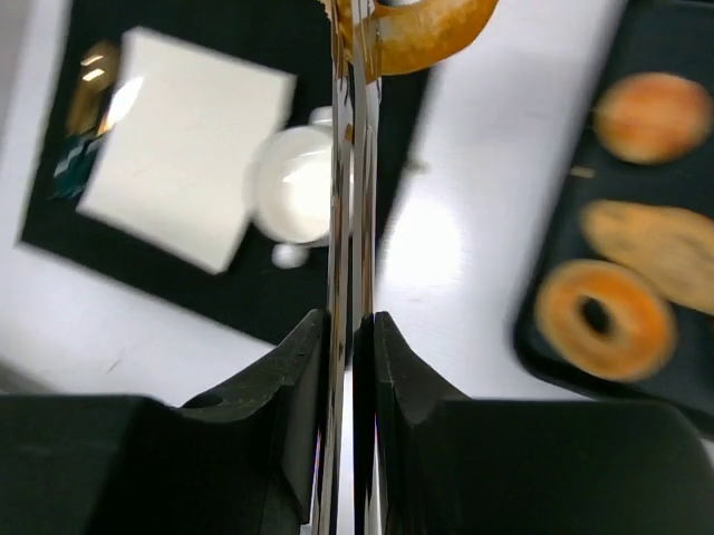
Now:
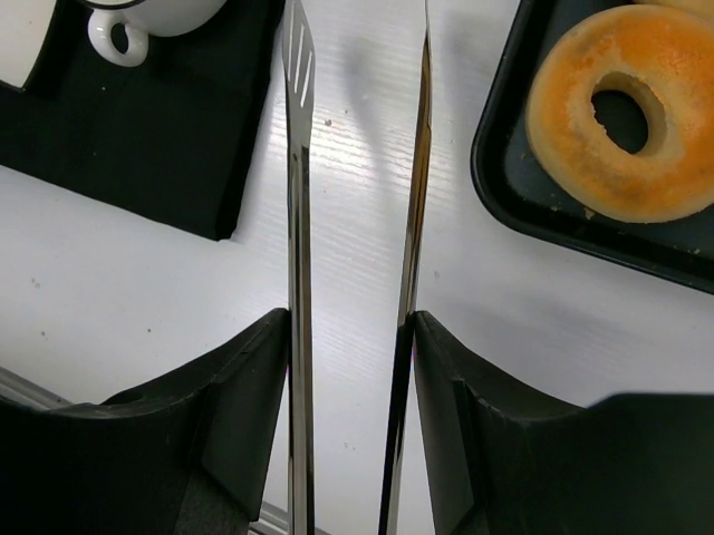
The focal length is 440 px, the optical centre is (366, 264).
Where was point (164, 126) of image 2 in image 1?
[309, 296]
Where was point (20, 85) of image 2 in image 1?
[215, 272]
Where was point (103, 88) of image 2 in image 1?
[268, 269]
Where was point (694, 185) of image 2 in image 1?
[637, 363]
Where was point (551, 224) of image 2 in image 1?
[558, 374]
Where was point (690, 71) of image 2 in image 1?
[628, 304]
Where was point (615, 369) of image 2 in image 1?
hidden
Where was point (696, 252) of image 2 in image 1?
[649, 393]
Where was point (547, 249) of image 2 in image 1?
[557, 386]
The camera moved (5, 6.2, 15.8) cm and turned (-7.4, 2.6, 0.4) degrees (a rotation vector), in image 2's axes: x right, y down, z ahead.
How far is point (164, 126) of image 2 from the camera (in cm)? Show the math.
In image 1: (309, 296)
Lens distortion: small
Without the rotation = (309, 296) rotated by (7.4, -2.6, -0.4) degrees = (289, 240)
Disparity in x = 289 - 164 = 125 px
Pixels from centre = 289 - 366 = -77 px
Depth = (focal length · move right - pixels from centre · move ahead) / disparity = (440 · 5 - (-77) · 15.8) / 125 = (2200 - (-1216.6)) / 125 = 3416.6 / 125 = 27.3 cm
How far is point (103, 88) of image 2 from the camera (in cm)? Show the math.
In image 1: (268, 269)
Lens distortion: small
Without the rotation = (268, 269) rotated by (7.4, -2.6, -0.4) degrees = (246, 212)
Disparity in x = 246 - 103 = 143 px
Pixels from centre = 246 - 366 = -120 px
Depth = (focal length · move right - pixels from centre · move ahead) / disparity = (440 · 5 - (-120) · 15.8) / 143 = (2200 - (-1896)) / 143 = 4096 / 143 = 28.6 cm
